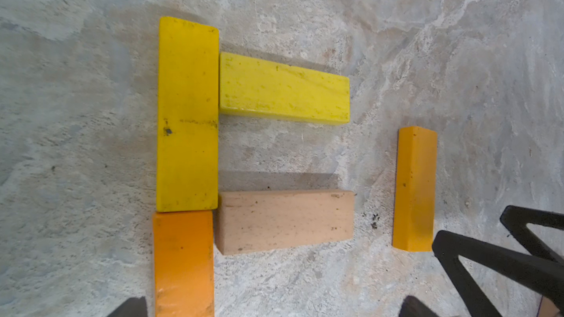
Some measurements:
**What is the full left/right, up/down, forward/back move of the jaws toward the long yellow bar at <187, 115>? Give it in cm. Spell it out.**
left: four centimetres, up: five centimetres, forward: six centimetres

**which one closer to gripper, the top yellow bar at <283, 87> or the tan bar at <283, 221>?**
the tan bar

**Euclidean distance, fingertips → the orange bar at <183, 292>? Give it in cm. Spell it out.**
five centimetres

